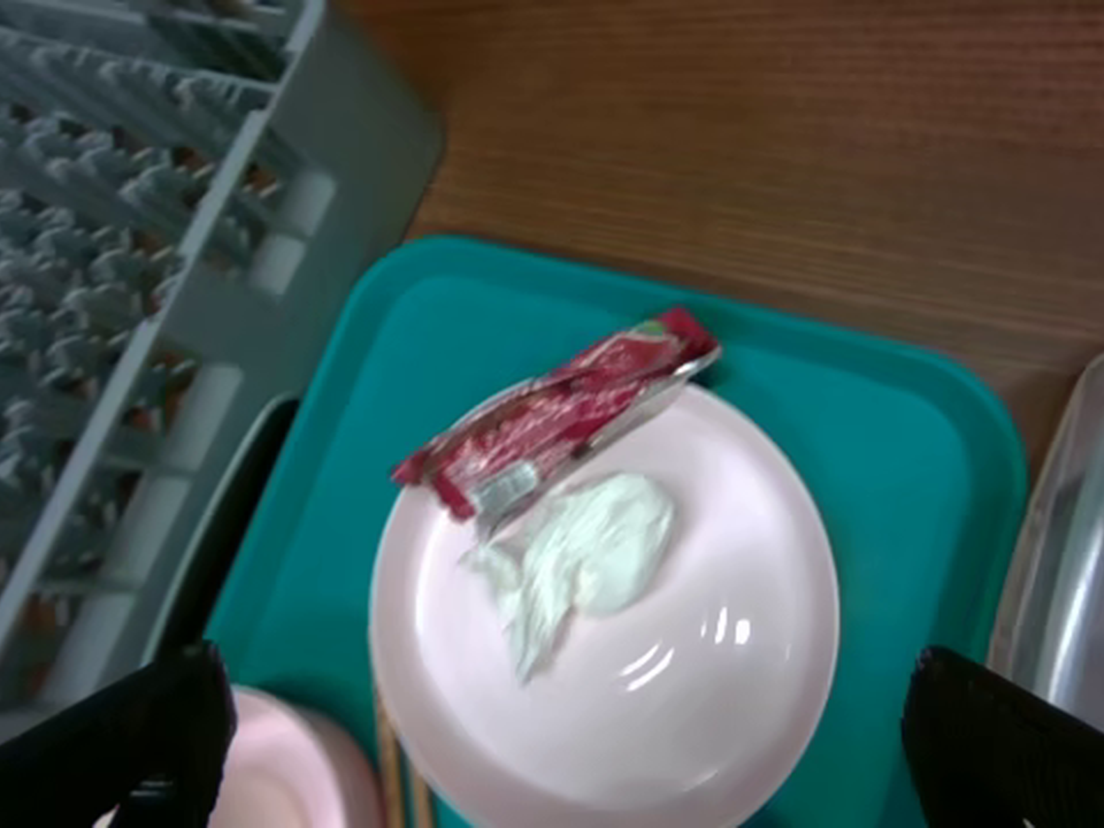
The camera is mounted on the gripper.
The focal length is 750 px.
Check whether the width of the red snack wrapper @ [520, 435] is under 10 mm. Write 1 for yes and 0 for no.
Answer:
0
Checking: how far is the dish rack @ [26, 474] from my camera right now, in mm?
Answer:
401 mm
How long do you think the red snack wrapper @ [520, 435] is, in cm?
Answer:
13.1 cm
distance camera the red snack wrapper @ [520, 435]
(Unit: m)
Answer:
0.312 m
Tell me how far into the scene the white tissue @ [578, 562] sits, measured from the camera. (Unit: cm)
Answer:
27.8 cm
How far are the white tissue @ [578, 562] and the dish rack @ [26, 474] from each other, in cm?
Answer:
32.2 cm
